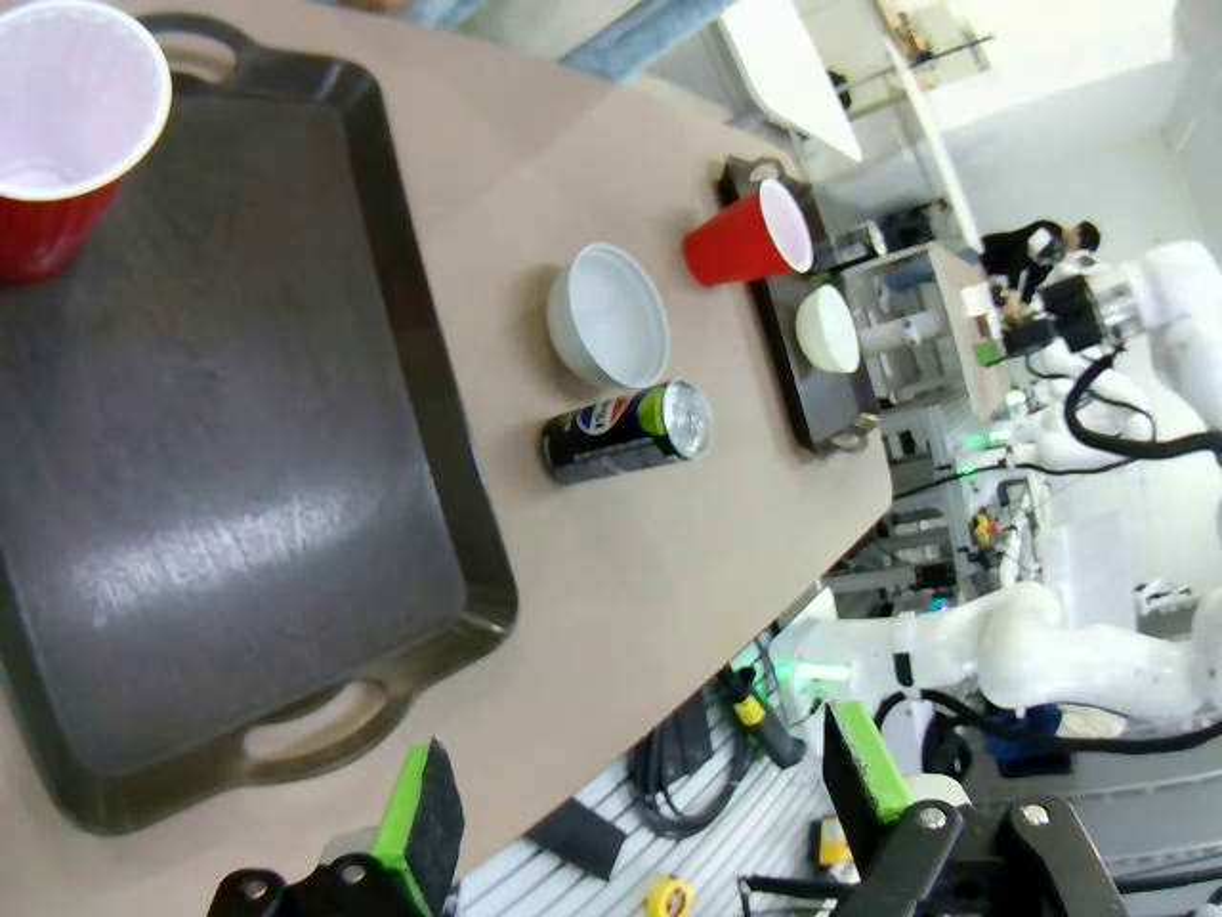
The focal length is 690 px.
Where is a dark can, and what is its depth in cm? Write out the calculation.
Pixel: (659, 425)
Endpoints: (616, 398), (635, 468)
Apparent size = sqrt((635 - 616)^2 + (468 - 398)^2) = 73 px
Physical size ≈ 5.0 cm
Depth = focal length * physical size / apparent size = 690 * 5.0 / 73 = 47.3 cm
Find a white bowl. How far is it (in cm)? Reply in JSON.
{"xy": [608, 325], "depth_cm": 56.9}
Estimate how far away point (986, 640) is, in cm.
85.8
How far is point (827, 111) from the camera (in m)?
1.55
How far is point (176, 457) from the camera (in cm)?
30.3
